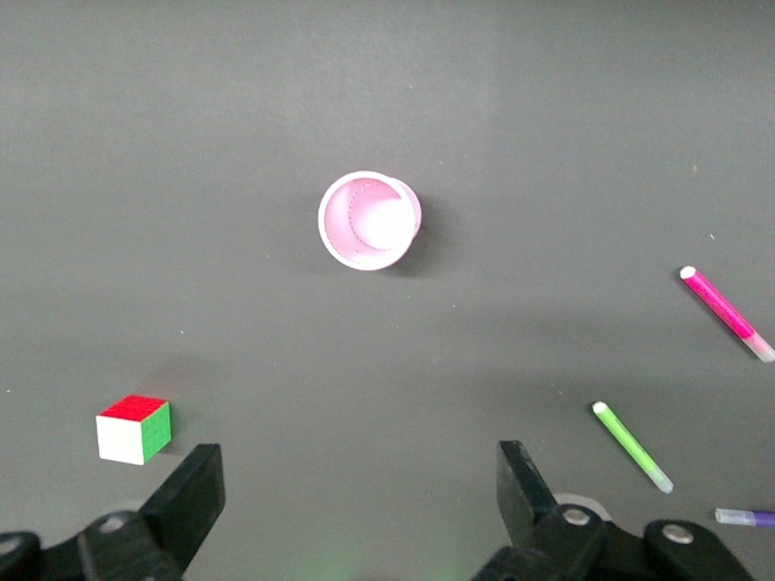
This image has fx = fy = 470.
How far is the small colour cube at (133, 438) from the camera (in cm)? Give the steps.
Physical size ≈ 8.9 cm
Opposite edges: (133, 395), (133, 462)
Size in the image = 462 - 395 = 67 px
Distance from the camera = focal length × physical size / size in the image = 470 × 8.9 / 67 = 62.4 cm
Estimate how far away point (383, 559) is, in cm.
62.5
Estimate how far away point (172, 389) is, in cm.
61.6
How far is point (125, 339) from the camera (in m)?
0.610
